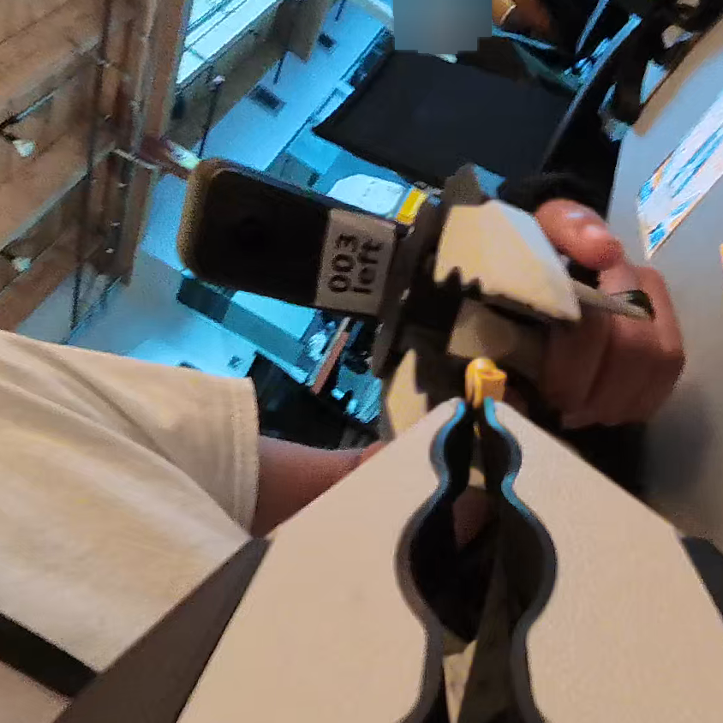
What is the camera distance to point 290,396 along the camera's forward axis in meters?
2.975

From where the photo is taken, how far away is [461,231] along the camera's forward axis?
0.219 meters

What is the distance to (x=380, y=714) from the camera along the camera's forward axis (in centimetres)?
6.7

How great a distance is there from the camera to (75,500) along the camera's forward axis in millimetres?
372

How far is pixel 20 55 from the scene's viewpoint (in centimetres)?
528.1

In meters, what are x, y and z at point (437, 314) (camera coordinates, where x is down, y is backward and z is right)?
(-0.015, -0.262, 0.031)

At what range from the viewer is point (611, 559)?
84 millimetres

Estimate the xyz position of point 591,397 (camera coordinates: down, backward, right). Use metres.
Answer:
(0.015, -0.255, 0.090)

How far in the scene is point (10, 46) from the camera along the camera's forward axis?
17.308 feet

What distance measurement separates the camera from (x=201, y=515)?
0.402m

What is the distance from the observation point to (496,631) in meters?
0.304
